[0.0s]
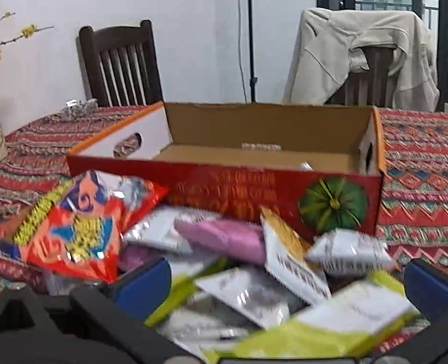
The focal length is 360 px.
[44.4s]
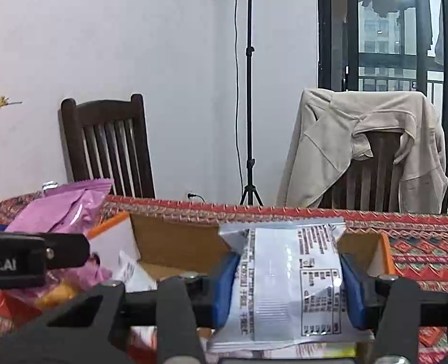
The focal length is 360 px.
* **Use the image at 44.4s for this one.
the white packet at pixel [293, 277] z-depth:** 11.8 centimeters
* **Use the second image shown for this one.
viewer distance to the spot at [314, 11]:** 179.0 centimeters
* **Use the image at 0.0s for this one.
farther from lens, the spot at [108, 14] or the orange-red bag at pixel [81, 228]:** the spot at [108, 14]
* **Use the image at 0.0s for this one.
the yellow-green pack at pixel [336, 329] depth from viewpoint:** 18.5 centimeters
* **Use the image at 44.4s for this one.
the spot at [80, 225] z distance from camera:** 20.3 centimeters
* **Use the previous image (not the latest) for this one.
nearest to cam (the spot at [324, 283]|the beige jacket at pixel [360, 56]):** the spot at [324, 283]
